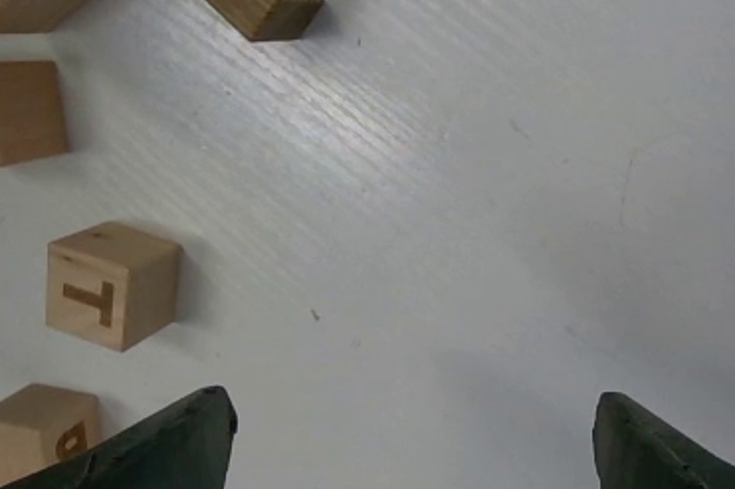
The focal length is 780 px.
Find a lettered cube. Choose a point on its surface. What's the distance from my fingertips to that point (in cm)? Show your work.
Where the fingertips would meet: at (410, 407), depth ≈ 14.9 cm
Lettered cube: at (111, 274), depth ≈ 23.8 cm
Forward = object depth − fingertip depth = 23.8 − 14.9 = 8.9 cm
Right of the fingertips ≈ -9.5 cm
Down from the fingertips ≈ -3.0 cm
Straight-line distance = √(forward² + right² + down²) = √(8.9² + (-9.5)² + (-3.0)²) = 13.4 cm
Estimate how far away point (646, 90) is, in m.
0.207
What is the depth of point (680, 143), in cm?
20.9
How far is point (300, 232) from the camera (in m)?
0.248
